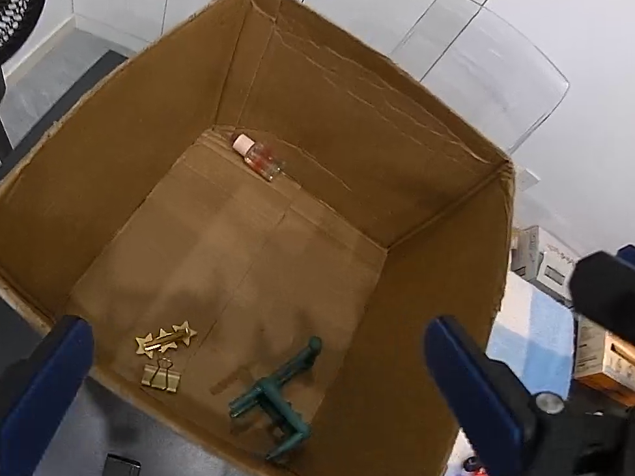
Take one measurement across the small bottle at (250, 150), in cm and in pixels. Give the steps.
True size ≈ 6.3 cm
Edges: (237, 135), (275, 176)
Size in the image = √((275 − 237)² + (176 − 135)²) = 56 px
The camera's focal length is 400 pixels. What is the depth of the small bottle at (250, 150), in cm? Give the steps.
Depth = focal length × true size / size in the image = 400 × 6.3 / 56 = 45.0 cm
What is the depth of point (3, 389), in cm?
6.8
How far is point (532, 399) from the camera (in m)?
0.065
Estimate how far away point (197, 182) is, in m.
0.424
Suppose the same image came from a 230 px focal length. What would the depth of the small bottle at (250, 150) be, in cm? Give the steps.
Depth = focal length × true size / size in the image = 230 × 6.3 / 56 = 25.9 cm
